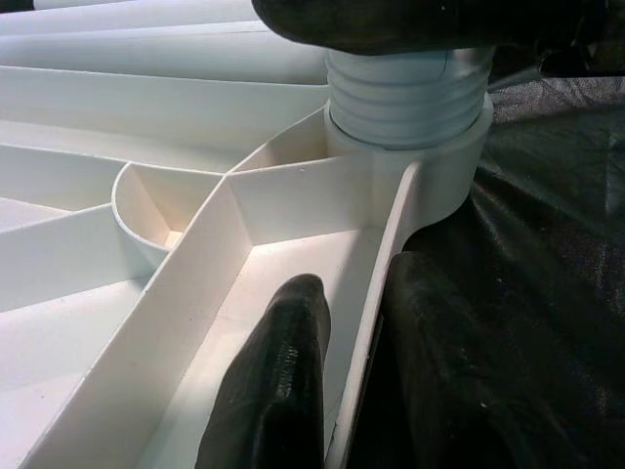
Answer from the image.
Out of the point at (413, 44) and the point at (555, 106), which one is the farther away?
point at (555, 106)
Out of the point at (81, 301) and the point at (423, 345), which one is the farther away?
point at (81, 301)
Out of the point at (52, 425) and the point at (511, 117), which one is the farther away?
point at (511, 117)
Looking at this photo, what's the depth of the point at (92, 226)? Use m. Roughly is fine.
0.14
